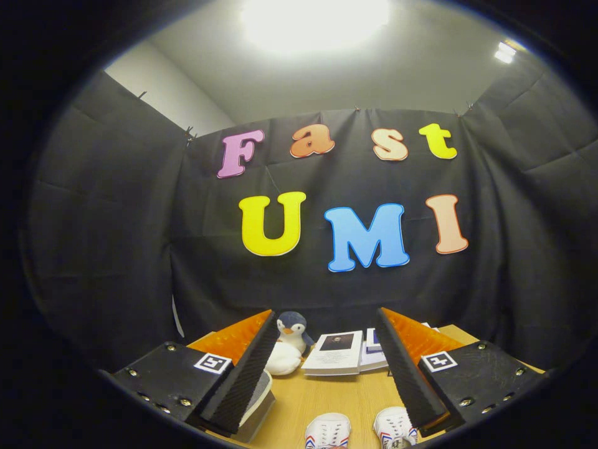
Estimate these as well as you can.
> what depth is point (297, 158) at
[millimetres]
997 millimetres
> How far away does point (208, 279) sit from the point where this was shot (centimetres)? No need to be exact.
94 centimetres
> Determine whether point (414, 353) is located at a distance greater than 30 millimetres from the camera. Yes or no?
Yes
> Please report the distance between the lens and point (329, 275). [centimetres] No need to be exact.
83 centimetres
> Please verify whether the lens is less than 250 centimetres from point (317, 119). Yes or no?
Yes
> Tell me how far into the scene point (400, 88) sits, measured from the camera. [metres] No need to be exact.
1.60 metres
